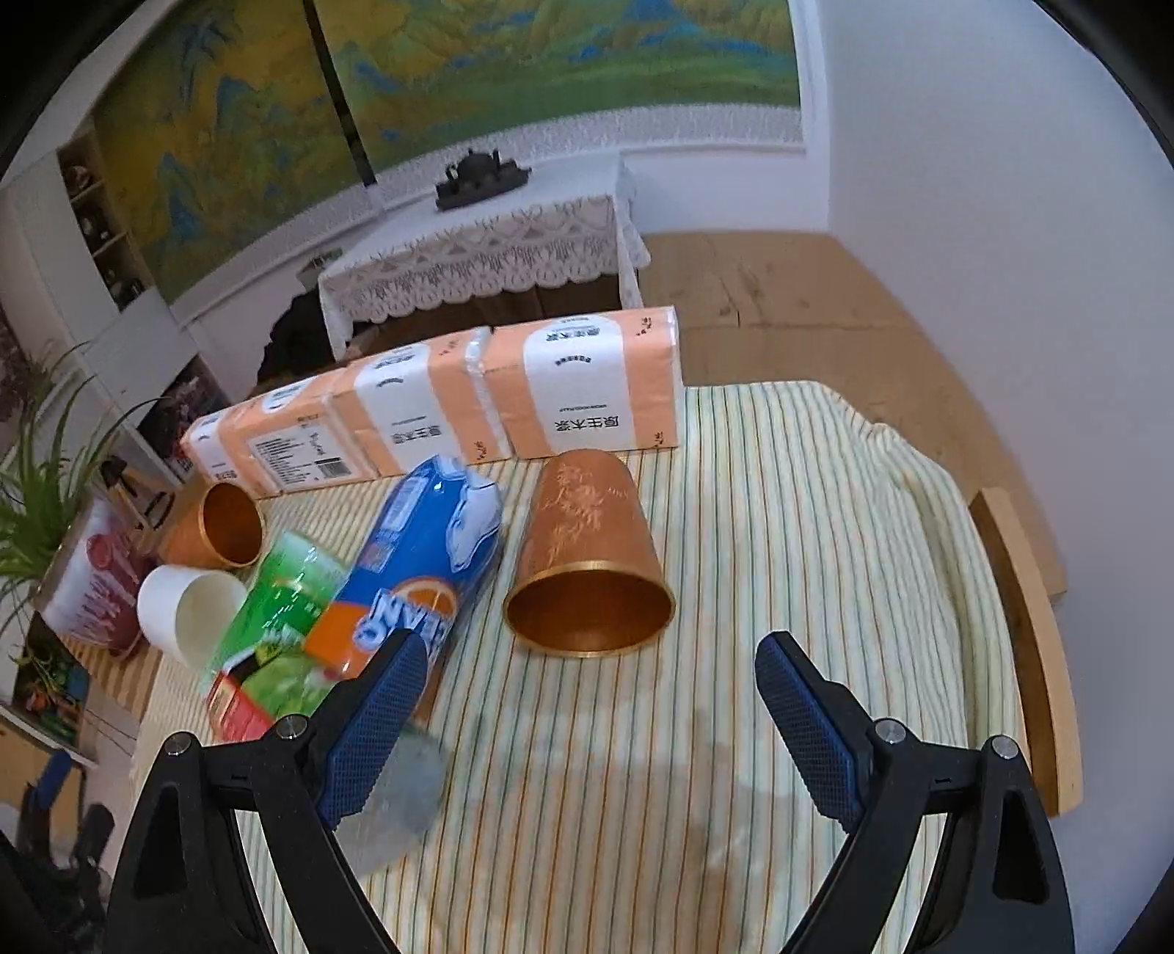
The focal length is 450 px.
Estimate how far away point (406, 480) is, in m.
0.222
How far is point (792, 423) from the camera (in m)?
0.282
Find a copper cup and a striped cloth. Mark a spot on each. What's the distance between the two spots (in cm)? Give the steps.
Copper cup: pixel (588, 591), depth ≈ 22.3 cm
Striped cloth: pixel (625, 803), depth ≈ 16.9 cm
Difference in the image plane ≈ 9.0 cm
Depth difference = 22.3 - 16.9 = 5.4 cm
Straight-line distance = √(difference in the image plane² + depth difference²) = √(9.0² + 5.4²) = 10.5 cm
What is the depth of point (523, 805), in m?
0.174
